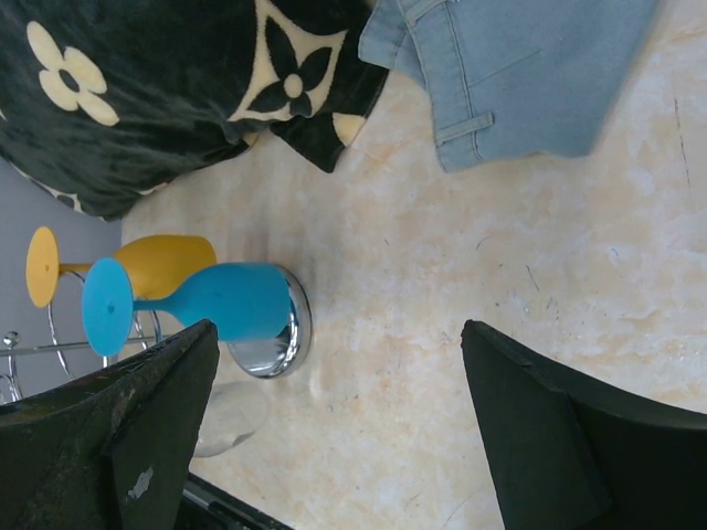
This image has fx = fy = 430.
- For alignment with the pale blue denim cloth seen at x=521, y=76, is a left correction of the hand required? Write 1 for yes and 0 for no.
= 0
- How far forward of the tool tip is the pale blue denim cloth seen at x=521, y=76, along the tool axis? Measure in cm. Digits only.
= 27.1
